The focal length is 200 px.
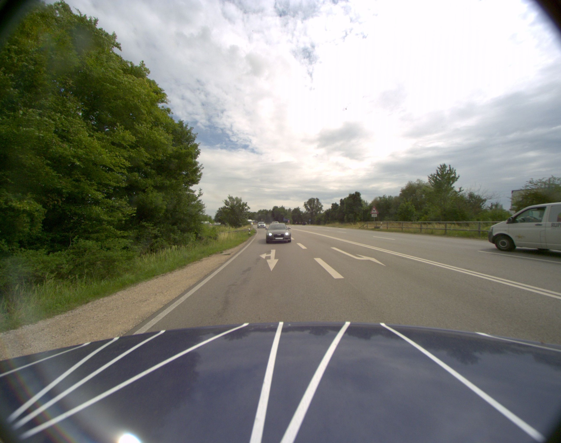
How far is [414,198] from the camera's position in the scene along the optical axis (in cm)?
4389

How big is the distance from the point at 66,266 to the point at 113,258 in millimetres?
1422

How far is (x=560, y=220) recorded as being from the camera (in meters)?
6.67

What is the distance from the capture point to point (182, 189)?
41.9ft

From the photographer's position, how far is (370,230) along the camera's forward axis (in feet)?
86.6

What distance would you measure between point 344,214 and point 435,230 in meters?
42.2

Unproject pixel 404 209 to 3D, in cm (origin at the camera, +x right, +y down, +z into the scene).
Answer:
(2416, -284, 3861)

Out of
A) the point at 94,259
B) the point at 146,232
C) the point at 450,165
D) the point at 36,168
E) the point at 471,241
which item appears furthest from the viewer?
the point at 450,165

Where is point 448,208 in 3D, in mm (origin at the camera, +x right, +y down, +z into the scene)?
(23870, -2226, 28133)

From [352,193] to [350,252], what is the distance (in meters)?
43.4

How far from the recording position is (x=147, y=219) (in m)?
10.8

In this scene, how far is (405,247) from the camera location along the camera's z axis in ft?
36.7

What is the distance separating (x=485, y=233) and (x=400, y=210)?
27719mm

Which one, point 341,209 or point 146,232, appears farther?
point 341,209

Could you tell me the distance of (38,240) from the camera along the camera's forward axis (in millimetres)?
6431

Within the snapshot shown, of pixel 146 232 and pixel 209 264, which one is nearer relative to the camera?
pixel 209 264

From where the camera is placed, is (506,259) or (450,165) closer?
(506,259)

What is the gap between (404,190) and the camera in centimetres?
4713

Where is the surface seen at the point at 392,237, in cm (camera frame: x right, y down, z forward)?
(970, 119, 1725)

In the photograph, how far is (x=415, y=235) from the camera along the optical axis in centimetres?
1774

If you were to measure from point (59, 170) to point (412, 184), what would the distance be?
55.1 meters

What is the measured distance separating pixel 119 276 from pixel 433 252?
1275cm

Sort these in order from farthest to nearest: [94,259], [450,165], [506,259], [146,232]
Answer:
1. [450,165]
2. [146,232]
3. [506,259]
4. [94,259]
